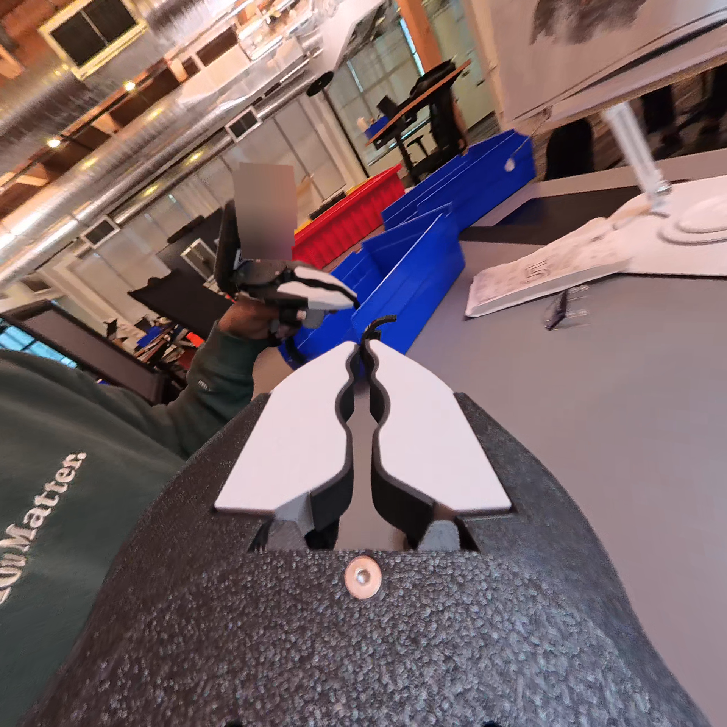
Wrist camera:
Input: Estimate the true distance between pixel (x=362, y=503) and the bin seen at (x=413, y=283).
Output: 11.2 inches
Input: Please tell me the depth of pixel (x=692, y=7) as seen from the camera.
Output: 7.0 inches
Input: I need the depth offset of pixel (x=39, y=212) relative to pixel (x=114, y=545), please.
Output: 156.3 inches
Input: How far is the bin seen at (x=413, y=283) from me, looking through this camera?
Output: 16.4 inches
Input: what depth is pixel (x=698, y=94) at
Output: 79.5 inches
Input: i need the depth for pixel (x=645, y=500)
Output: 6.7 inches
Input: Determine whether pixel (x=362, y=503) or pixel (x=345, y=38) is closer to the camera.
Output: Pixel (x=362, y=503)
Input: How far from pixel (x=645, y=500) is pixel (x=692, y=7)?
Output: 11.3 inches
